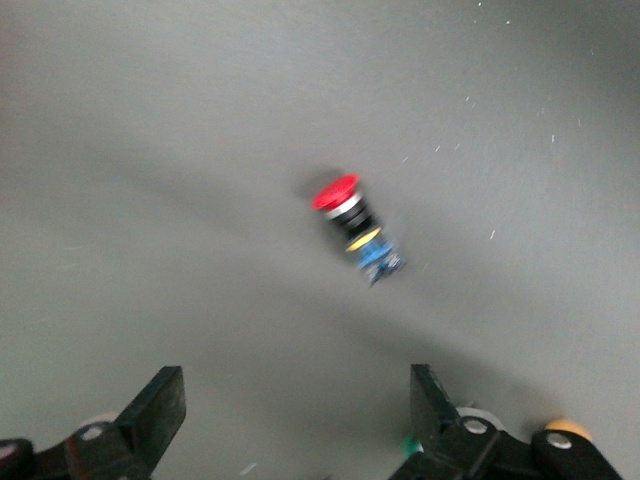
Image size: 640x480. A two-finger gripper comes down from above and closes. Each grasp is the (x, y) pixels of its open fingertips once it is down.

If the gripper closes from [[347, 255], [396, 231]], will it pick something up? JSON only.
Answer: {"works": true}

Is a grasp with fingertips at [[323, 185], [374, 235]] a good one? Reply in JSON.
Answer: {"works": false, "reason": "finger_hits_object"}

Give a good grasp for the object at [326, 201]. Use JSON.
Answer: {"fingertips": [[331, 238], [387, 210]]}

